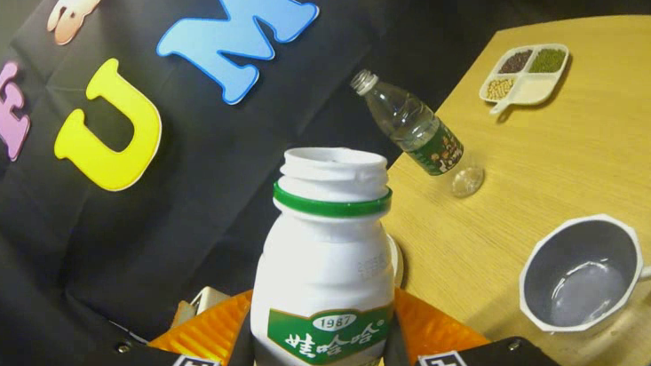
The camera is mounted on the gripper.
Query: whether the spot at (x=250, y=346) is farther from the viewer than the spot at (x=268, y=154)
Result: No.
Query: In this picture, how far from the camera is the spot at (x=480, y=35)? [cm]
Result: 61.9 cm.
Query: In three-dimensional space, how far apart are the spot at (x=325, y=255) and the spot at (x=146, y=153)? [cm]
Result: 63.3 cm.
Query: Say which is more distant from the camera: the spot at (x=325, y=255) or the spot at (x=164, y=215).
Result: The spot at (x=164, y=215).
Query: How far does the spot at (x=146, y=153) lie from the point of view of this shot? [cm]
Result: 56.9 cm.
